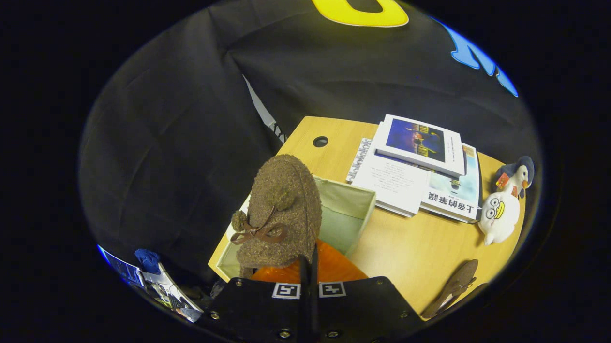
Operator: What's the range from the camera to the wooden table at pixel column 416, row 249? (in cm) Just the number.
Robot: 25.6
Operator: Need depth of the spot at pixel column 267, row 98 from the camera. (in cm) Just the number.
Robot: 76.6
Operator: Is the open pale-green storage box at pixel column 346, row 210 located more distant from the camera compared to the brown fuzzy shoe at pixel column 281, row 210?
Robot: yes
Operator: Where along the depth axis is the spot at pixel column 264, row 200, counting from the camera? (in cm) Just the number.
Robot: 11.9
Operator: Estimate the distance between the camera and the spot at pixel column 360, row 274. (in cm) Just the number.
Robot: 7.4
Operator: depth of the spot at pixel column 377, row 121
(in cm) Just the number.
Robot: 57.4
